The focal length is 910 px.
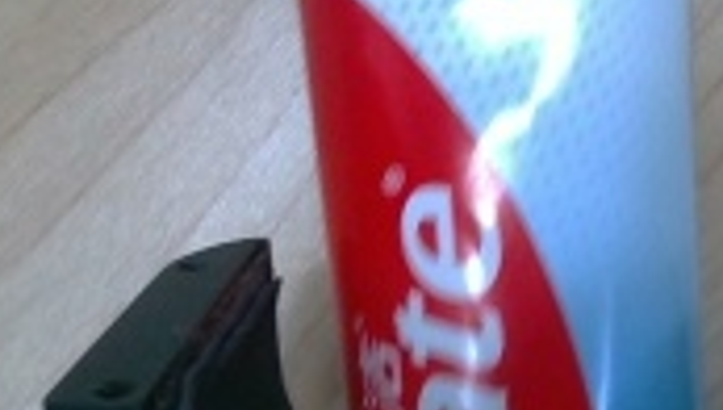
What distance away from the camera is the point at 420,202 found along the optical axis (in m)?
0.089

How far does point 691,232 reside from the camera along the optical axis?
0.281 ft

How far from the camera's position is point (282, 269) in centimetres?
12.1

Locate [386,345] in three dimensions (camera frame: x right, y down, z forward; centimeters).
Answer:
(0.3, 1.4, 9.1)

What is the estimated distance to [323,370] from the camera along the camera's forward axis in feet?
0.395

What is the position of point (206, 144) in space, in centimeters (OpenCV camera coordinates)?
(-2.0, -0.7, 12.3)

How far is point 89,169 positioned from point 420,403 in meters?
0.060

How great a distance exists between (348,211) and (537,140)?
0.83 inches

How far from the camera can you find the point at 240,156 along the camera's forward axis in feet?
0.403

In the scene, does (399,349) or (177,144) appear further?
(177,144)

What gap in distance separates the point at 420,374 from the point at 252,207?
43mm

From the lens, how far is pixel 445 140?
0.291 ft

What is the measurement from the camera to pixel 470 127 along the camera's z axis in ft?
0.289

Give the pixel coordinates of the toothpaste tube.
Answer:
[503, 299]

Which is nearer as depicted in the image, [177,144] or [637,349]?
[637,349]

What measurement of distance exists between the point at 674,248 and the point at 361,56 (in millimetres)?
36

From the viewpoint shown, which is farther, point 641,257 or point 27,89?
point 27,89

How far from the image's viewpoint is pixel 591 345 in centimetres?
8.4
